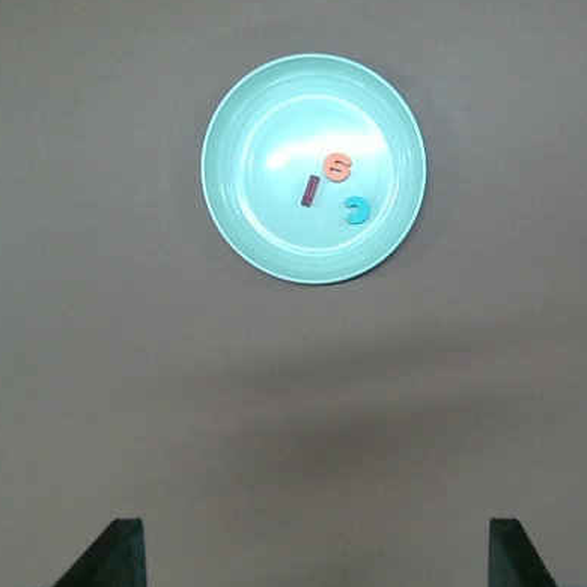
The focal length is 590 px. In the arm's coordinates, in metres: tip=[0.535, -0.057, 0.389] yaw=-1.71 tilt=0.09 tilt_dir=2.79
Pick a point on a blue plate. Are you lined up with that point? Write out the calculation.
Blue plate: at (309, 107)
Where the gripper would land: (352, 301)
Gap right in the image ~ -0.036 m
Gap up in the image ~ 0.176 m
Image right, in the arm's axes = (cos(yaw), sin(yaw)) = (cos(-1.71), sin(-1.71)) = (-0.139, -0.990)
Image up, in the arm's axes = (-sin(yaw), cos(yaw)) = (0.990, -0.139)
Move = gap right * image right + gap up * image up = -0.036 * (-0.139, -0.990) + 0.176 * (0.990, -0.139) = (0.179, 0.011) m
New position = tip + move = (0.535, -0.057) + (0.179, 0.011) = (0.714, -0.046) m
Length of the move = sqrt(0.179**2 + 0.011**2) = 0.179 m
Lined up (within 0.02 m)? 0.179 >= 0.02, so no
